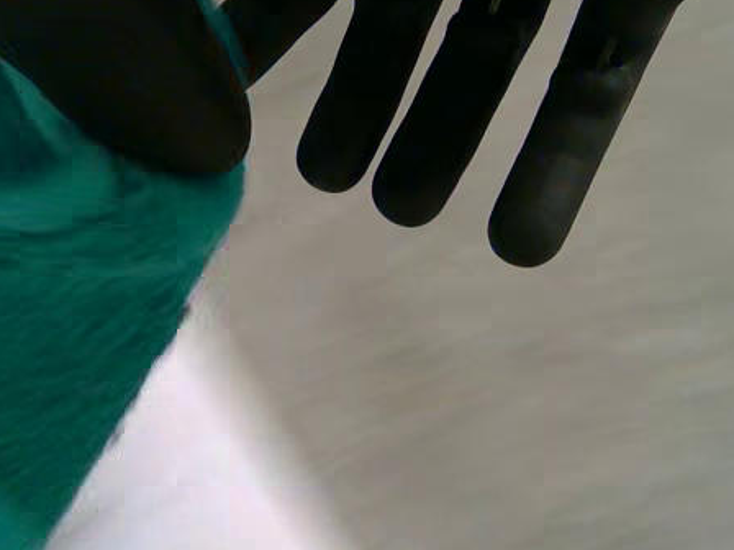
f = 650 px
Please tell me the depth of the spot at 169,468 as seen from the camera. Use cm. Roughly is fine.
roughly 47cm
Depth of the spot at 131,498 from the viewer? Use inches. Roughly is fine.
roughly 17in
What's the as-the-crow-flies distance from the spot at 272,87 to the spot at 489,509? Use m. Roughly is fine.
roughly 0.40m
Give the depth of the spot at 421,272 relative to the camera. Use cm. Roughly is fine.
roughly 54cm
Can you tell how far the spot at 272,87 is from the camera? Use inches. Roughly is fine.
roughly 22in
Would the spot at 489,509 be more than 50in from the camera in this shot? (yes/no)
no
